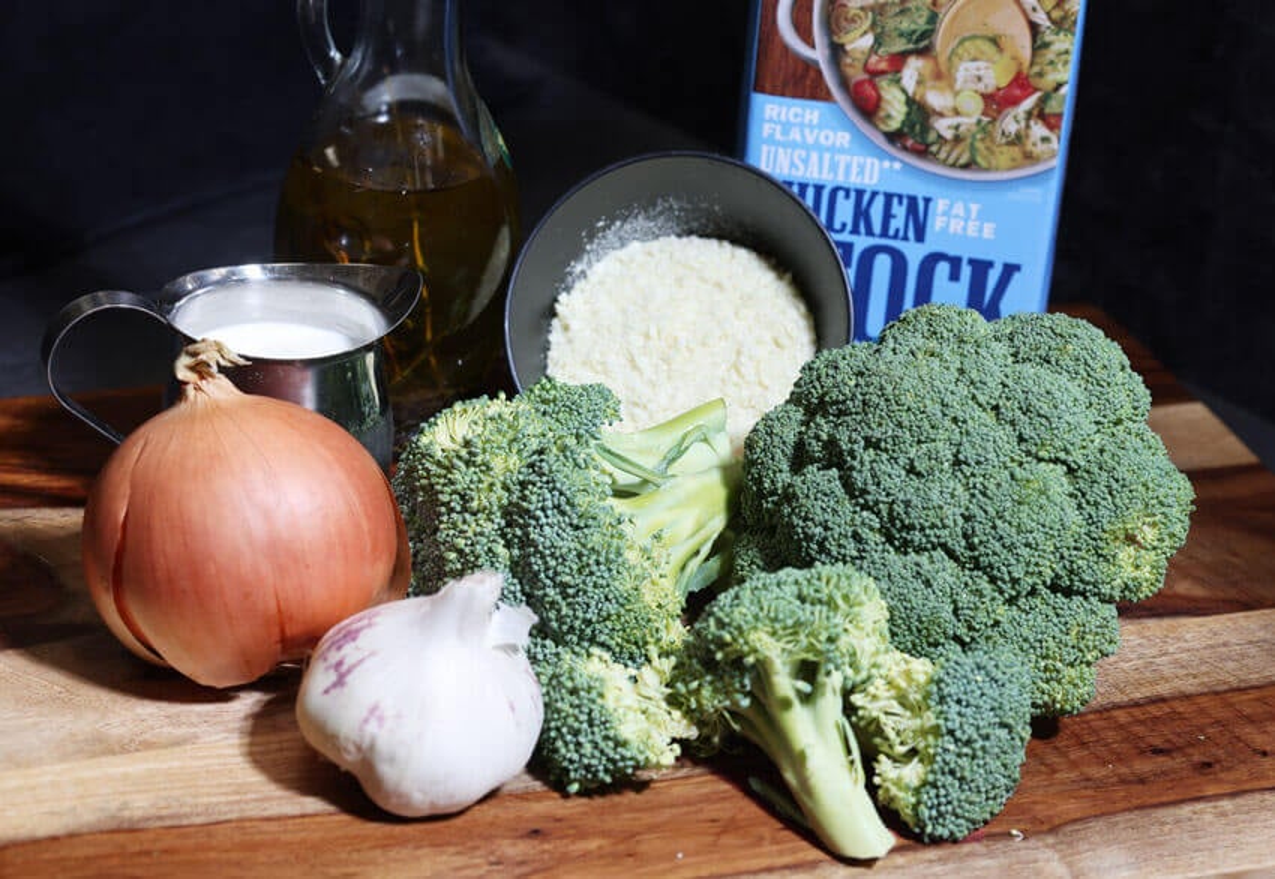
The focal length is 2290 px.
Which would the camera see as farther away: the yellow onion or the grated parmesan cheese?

The more distant is the grated parmesan cheese.

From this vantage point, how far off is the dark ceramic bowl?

Approximately 0.74 meters.

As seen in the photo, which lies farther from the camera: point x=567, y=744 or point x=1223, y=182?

Point x=1223, y=182 sits farther back.

